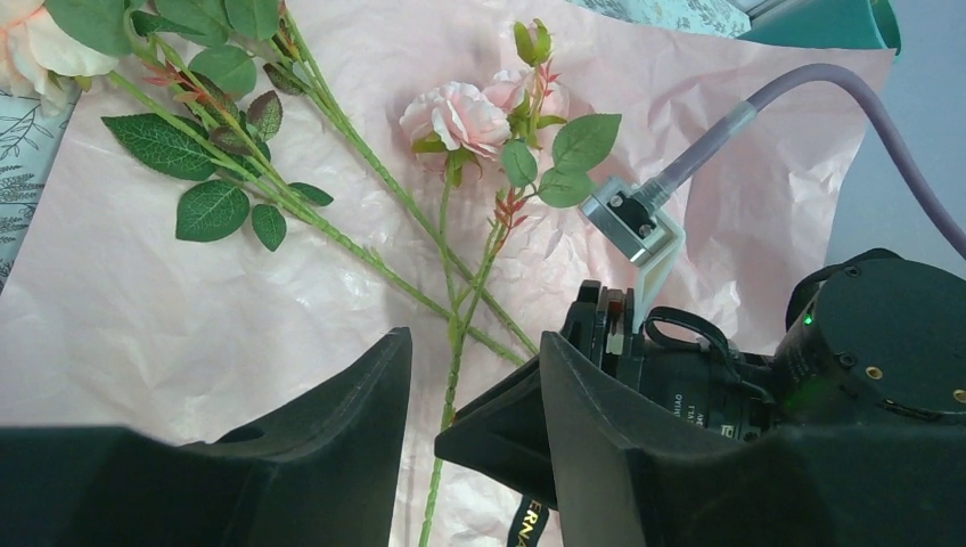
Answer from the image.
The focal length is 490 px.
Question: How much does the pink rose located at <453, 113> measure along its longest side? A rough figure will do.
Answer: 72 millimeters

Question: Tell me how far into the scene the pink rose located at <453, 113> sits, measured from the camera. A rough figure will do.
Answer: 319 millimeters

